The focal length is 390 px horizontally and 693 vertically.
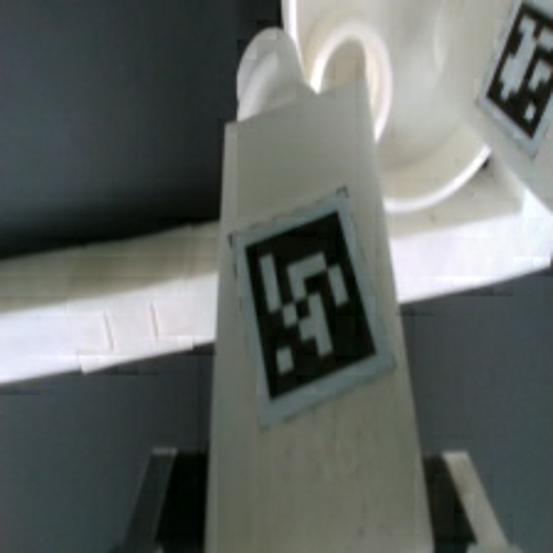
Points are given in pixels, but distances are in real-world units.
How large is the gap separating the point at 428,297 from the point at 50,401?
216 millimetres

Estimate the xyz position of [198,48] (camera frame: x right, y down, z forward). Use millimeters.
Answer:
(-36, -56, 172)

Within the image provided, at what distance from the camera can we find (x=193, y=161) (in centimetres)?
18.7

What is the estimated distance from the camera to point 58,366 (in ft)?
0.577

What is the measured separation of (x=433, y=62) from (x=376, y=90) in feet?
0.101

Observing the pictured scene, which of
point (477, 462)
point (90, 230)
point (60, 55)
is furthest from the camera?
point (477, 462)

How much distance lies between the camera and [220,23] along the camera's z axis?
170 mm

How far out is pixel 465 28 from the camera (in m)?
0.147

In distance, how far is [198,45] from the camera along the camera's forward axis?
0.565 feet

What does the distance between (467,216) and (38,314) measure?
0.191 metres

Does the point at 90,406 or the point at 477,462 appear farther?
the point at 477,462

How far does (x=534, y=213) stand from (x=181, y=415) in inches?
7.61

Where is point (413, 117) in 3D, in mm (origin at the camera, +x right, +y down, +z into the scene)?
(61, -40, 179)

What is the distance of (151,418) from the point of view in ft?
0.758

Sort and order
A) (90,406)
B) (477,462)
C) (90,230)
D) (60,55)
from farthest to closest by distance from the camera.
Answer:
(477,462), (90,406), (90,230), (60,55)

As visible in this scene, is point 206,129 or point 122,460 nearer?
point 206,129

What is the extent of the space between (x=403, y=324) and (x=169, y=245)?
5.27 inches

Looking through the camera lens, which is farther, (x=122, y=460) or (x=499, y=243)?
(x=122, y=460)

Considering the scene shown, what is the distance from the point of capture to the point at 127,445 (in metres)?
0.235

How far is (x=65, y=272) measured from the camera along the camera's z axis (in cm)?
18.1

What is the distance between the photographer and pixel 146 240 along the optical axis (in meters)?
0.191

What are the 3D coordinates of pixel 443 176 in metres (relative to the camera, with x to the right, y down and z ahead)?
(0.071, -0.024, 0.171)
